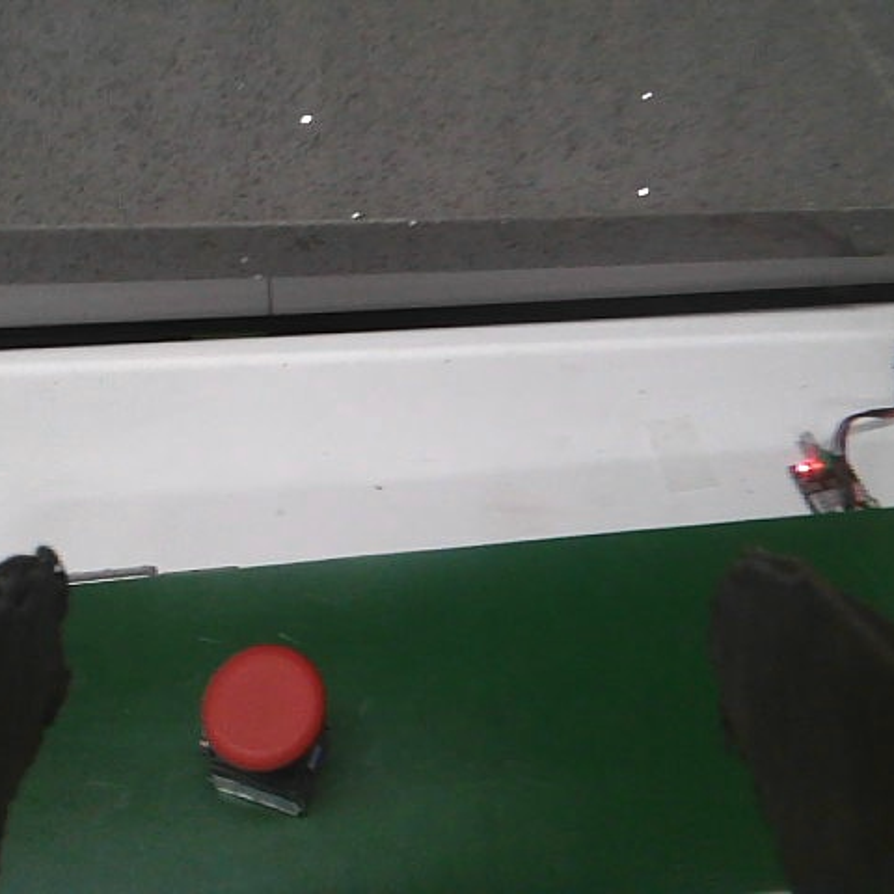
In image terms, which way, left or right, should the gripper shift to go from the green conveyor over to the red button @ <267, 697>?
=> Left.
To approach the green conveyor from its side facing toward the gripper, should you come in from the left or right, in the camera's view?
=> Left.
